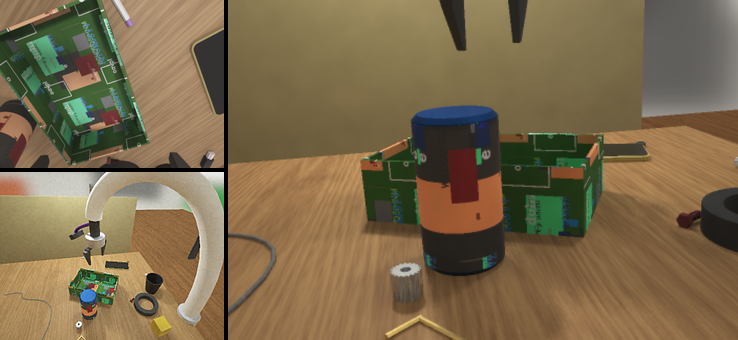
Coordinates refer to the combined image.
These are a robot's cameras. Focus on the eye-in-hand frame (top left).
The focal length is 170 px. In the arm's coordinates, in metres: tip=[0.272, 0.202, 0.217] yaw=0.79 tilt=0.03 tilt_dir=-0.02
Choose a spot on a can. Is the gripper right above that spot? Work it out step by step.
Can: pixel (14, 132)
Going straight down, the gripper lands at: (106, 70)
Offset right in the image: about -0.128 m
Offset up in the image: about -0.060 m
Image right, in the arm's axes = (cos(yaw), sin(yaw)) = (cos(0.79), sin(0.79)) = (0.704, 0.710)
Image up, in the arm's axes = (-sin(yaw), cos(yaw)) = (-0.710, 0.704)
Move = offset right * image right + offset up * image up = -0.128 * (0.704, 0.710) + (-0.060) * (-0.710, 0.704) = (-0.048, -0.133) m
New position = tip + move = (0.272, 0.202) + (-0.048, -0.133) = (0.224, 0.069) m
Length of the move = sqrt((-0.048)^2 + (-0.133)^2) = 0.141 m
Lined up (within 0.02 m)? 0.141 >= 0.02, so no
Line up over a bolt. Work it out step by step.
Bolt: pixel (112, 160)
Going straight down, the gripper lands at: (106, 70)
Offset right in the image: about 0.008 m
Offset up in the image: about -0.204 m
Image right, in the arm's axes = (cos(yaw), sin(yaw)) = (cos(0.79), sin(0.79)) = (0.704, 0.710)
Image up, in the arm's axes = (-sin(yaw), cos(yaw)) = (-0.710, 0.704)
Move = offset right * image right + offset up * image up = 0.008 * (0.704, 0.710) + (-0.204) * (-0.710, 0.704) = (0.150, -0.138) m
New position = tip + move = (0.272, 0.202) + (0.150, -0.138) = (0.422, 0.064) m
Length of the move = sqrt(0.150^2 + (-0.138)^2) = 0.204 m
Lined up to begin with (within 0.02 m)? 0.204 >= 0.02, so no
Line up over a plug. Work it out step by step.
Plug: pixel (207, 160)
Going straight down, the gripper lands at: (106, 70)
Offset right in the image: about 0.213 m
Offset up in the image: about -0.210 m
Image right, in the arm's axes = (cos(yaw), sin(yaw)) = (cos(0.79), sin(0.79)) = (0.704, 0.710)
Image up, in the arm's axes = (-sin(yaw), cos(yaw)) = (-0.710, 0.704)
Move = offset right * image right + offset up * image up = 0.213 * (0.704, 0.710) + (-0.210) * (-0.710, 0.704) = (0.299, 0.003) m
New position = tip + move = (0.272, 0.202) + (0.299, 0.003) = (0.571, 0.205) m
Length of the move = sqrt(0.299^2 + 0.003^2) = 0.299 m
Lined up to begin with (within 0.02 m)? 0.299 >= 0.02, so no
